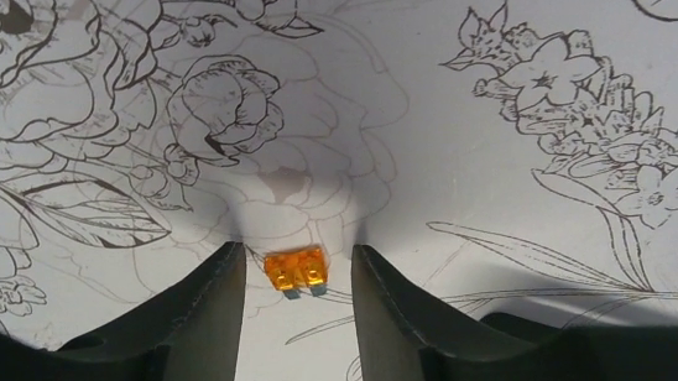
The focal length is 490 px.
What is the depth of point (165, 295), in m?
0.10
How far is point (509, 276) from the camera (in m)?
0.16
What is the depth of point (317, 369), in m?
0.19
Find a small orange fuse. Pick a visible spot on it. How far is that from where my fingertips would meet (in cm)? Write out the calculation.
Where the fingertips would meet: at (282, 253), depth: about 15.0 cm
Small orange fuse: at (295, 270), depth: about 15.5 cm
Forward = object depth - fingertip depth = 15.5 - 15.0 = 0.5 cm
Right of the fingertips: about 0.4 cm
Down from the fingertips: about 0.6 cm
Total distance = sqrt(forward^2 + right^2 + down^2) = sqrt(0.5^2 + 0.4^2 + 0.6^2) = 0.9 cm
